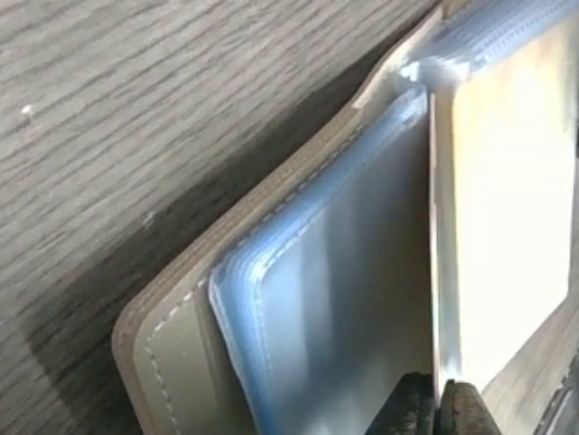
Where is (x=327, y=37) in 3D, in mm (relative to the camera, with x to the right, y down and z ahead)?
(7, -30, 136)

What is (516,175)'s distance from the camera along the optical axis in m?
0.17

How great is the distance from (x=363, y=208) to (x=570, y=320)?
21.8cm

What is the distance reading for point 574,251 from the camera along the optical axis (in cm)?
29.6

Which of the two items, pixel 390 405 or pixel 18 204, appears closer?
pixel 18 204

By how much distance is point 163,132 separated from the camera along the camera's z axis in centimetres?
11.1

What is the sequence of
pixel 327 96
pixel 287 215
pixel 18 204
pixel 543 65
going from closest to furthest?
pixel 18 204 → pixel 287 215 → pixel 327 96 → pixel 543 65

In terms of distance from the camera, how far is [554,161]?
189mm

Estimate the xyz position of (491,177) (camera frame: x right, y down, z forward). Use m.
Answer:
(0.043, -0.009, 0.164)

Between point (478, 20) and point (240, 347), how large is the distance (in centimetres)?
9.0

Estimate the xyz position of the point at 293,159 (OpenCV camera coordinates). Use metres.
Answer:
(0.001, -0.009, 0.128)

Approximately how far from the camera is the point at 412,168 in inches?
5.69

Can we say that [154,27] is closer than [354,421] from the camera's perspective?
Yes

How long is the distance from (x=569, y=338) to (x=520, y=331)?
12.9cm

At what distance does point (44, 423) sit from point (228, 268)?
0.03m

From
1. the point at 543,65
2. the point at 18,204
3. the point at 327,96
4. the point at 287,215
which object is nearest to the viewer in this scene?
the point at 18,204

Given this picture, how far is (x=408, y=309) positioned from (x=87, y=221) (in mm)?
72

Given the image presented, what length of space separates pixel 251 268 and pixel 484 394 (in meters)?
0.16

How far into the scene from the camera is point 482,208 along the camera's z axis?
0.542 feet

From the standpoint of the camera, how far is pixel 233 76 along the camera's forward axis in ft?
0.39

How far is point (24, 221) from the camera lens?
9.7 centimetres

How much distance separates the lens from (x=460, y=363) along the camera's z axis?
178 mm
